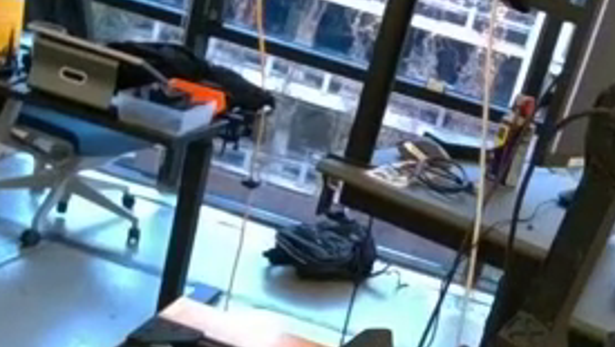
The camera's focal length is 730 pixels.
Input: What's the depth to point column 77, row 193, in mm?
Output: ~3295 millimeters
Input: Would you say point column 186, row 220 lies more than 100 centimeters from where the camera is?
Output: Yes
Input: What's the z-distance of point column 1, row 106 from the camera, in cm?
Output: ~306.1 centimeters
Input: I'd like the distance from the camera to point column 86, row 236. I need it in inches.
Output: ~125.3 inches
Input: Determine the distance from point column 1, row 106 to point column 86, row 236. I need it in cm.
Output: ~59.2 centimeters
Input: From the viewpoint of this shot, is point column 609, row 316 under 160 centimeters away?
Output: Yes
